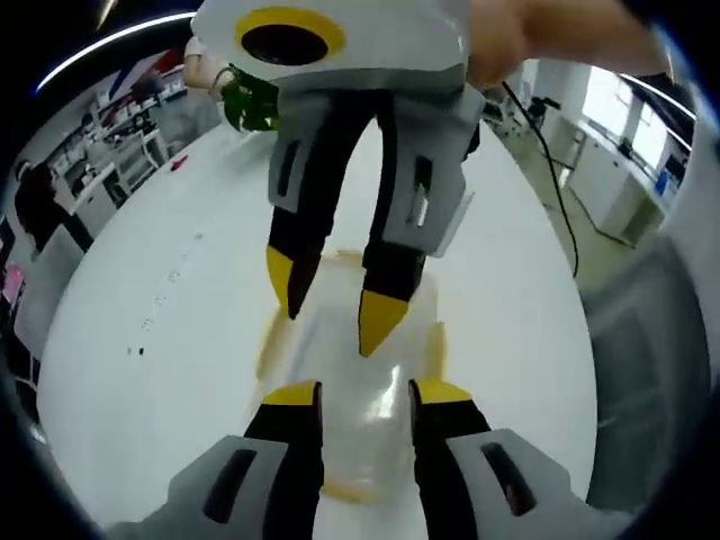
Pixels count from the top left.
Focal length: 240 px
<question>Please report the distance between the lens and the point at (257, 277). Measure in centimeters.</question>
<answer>Around 27.5 centimeters.</answer>
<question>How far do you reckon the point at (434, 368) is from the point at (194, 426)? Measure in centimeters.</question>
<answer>About 25.7 centimeters, straight-line.</answer>
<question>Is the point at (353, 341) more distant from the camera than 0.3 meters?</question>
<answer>no</answer>
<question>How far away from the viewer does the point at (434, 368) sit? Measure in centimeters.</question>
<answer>I'd estimate 20.7 centimeters.</answer>
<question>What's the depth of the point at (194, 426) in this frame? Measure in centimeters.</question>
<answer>Maybe 15.6 centimeters.</answer>
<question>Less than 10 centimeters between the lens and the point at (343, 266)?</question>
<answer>no</answer>
